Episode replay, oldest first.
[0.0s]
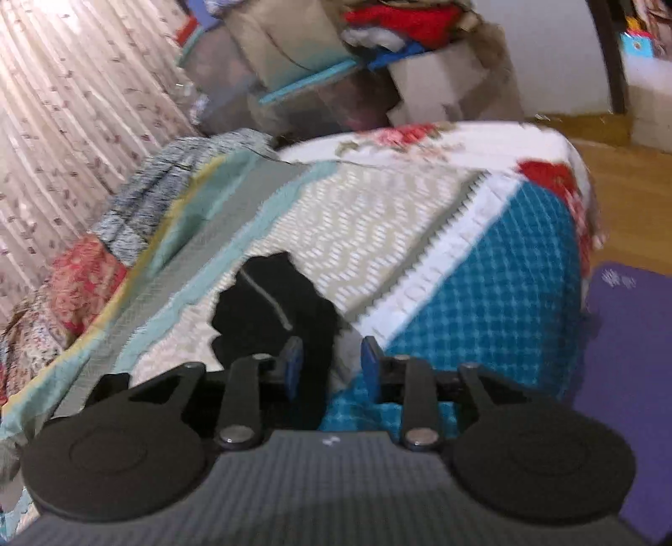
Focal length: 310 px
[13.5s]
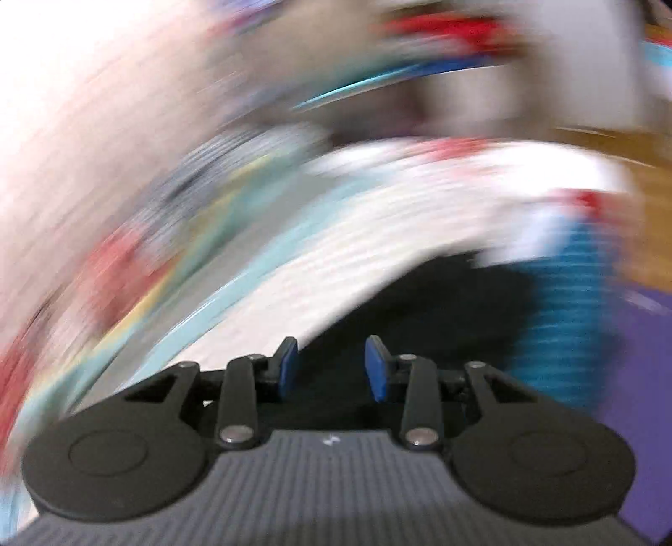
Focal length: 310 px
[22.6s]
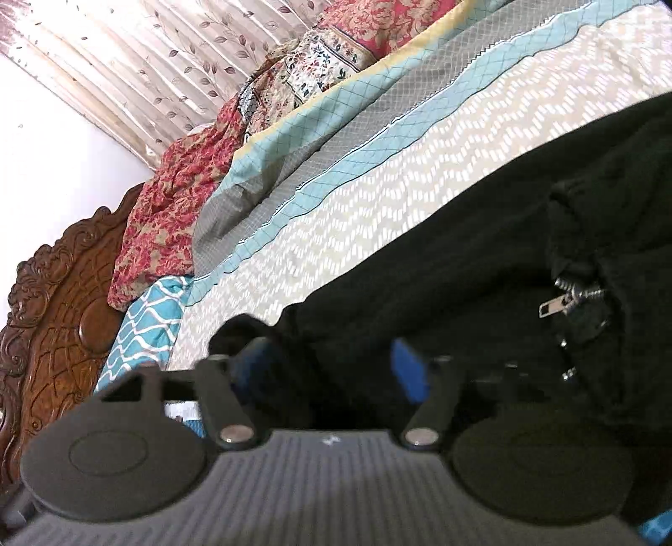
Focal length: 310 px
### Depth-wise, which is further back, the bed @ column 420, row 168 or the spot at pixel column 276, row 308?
spot at pixel column 276, row 308

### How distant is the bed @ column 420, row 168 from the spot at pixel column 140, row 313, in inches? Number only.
34.7

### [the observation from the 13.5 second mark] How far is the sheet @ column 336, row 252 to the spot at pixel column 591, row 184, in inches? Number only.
14.3

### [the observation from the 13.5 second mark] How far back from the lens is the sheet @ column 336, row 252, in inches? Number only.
17.6

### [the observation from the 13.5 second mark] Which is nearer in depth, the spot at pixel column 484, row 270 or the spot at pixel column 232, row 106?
spot at pixel column 484, row 270

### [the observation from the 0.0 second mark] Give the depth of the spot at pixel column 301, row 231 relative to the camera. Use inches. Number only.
16.8

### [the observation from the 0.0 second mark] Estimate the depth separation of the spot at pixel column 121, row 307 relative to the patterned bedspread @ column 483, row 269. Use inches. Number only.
13.6

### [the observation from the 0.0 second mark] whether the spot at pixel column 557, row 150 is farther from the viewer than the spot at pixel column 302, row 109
no

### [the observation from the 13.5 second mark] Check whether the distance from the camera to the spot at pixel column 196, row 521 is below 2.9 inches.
yes

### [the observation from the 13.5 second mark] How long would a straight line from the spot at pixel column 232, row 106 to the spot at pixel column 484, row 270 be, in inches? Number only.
56.4

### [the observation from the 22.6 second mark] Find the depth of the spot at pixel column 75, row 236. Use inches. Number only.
37.2

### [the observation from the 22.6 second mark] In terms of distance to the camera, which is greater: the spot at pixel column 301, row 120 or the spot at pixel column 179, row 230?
spot at pixel column 179, row 230

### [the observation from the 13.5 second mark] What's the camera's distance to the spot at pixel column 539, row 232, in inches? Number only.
10.3

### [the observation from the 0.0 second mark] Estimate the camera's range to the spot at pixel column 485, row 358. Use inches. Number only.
7.6

